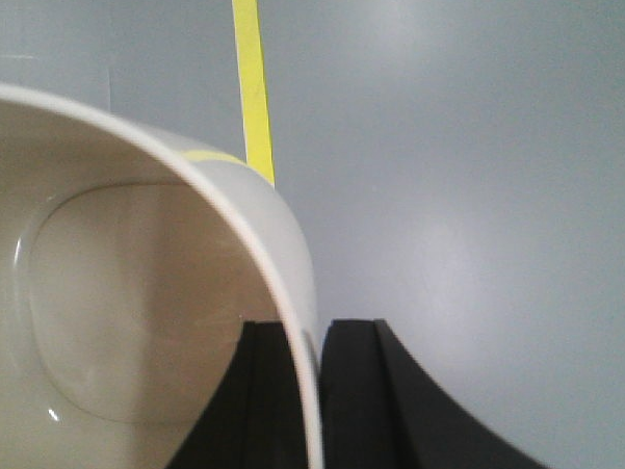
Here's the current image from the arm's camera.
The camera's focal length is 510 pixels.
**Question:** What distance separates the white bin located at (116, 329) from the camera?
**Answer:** approximately 8.5 inches

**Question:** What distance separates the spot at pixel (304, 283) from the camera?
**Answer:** approximately 4.5 inches

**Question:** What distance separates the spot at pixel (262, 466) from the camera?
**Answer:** approximately 3.0 inches

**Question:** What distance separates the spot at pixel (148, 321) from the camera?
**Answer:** approximately 8.1 inches

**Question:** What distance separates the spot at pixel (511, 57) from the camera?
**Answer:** approximately 47.1 inches

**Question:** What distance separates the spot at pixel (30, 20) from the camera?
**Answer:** approximately 43.7 inches

